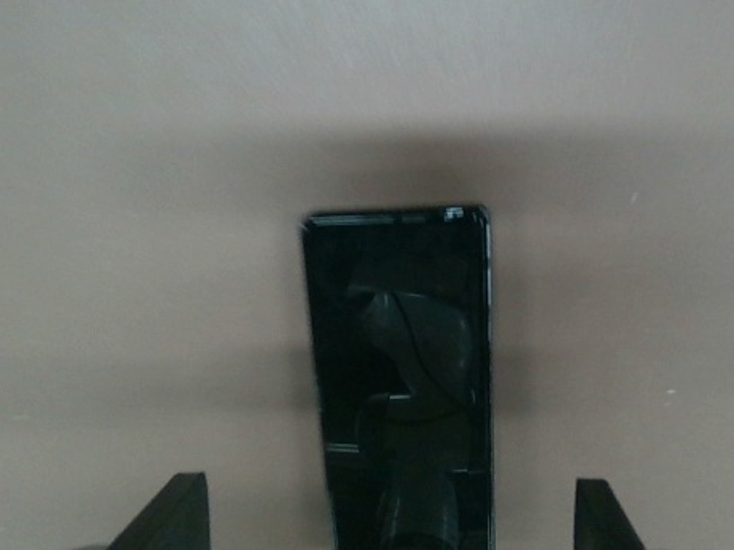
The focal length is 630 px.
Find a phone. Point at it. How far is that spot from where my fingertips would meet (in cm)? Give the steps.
Where the fingertips would meet: pixel (397, 492), depth ≈ 16.4 cm
Phone: pixel (396, 279), depth ≈ 23.8 cm
Forward = object depth - fingertip depth = 23.8 - 16.4 = 7.4 cm
Right of the fingertips ≈ -0.5 cm
Down from the fingertips ≈ -5.5 cm
Straight-line distance = √(forward² + right² + down²) = √(7.4² + (-0.5)² + (-5.5)²) = 9.2 cm
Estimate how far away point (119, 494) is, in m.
0.28
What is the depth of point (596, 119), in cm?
23.5
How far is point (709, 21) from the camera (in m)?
0.23
